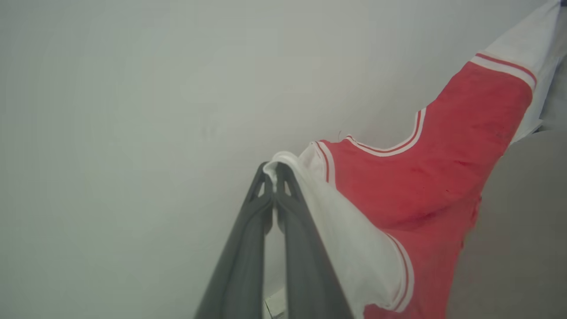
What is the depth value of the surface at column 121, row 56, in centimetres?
~24.6 centimetres

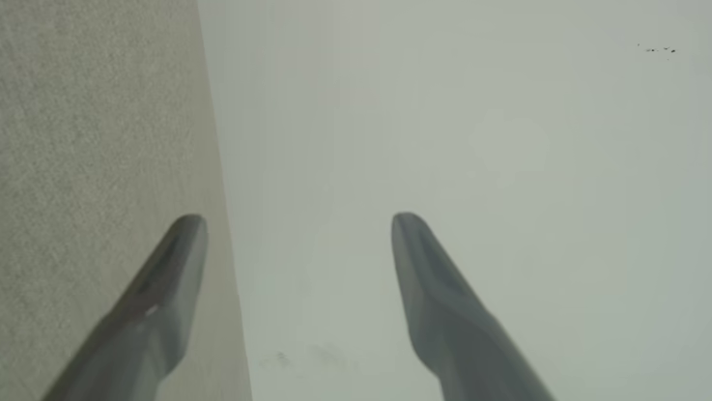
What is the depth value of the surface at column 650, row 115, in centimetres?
~64.7 centimetres

